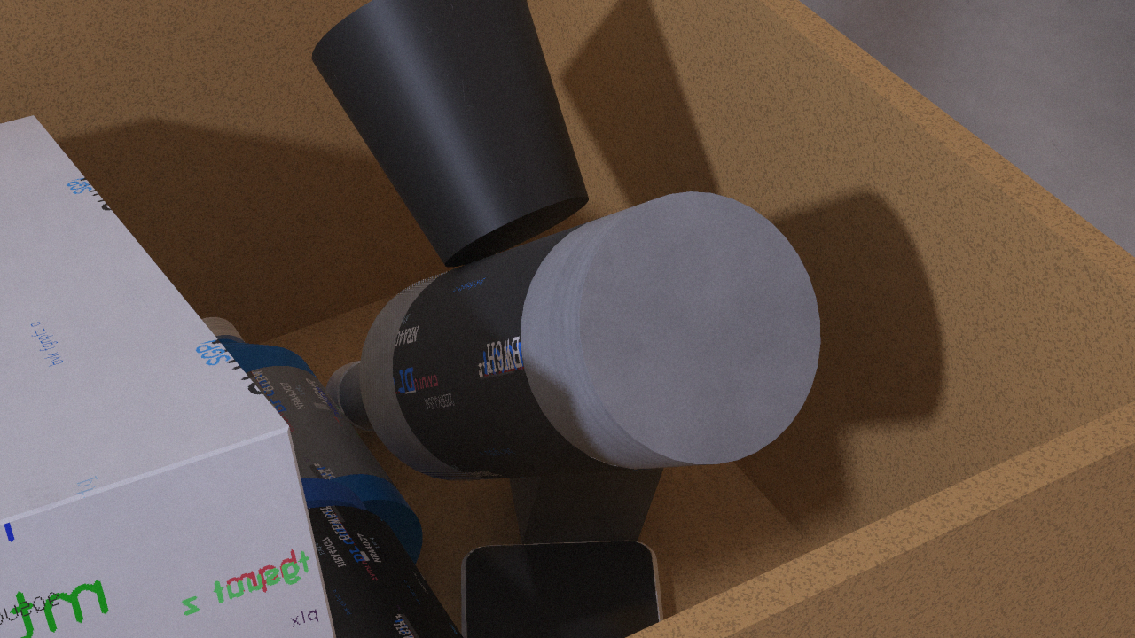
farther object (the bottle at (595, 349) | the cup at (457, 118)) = cup
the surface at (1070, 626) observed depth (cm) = 51.8
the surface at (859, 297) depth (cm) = 64.8
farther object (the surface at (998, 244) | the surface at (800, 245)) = surface at (800, 245)
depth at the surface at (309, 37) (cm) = 75.5
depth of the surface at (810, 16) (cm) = 63.3
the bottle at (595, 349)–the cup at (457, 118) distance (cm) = 12.8
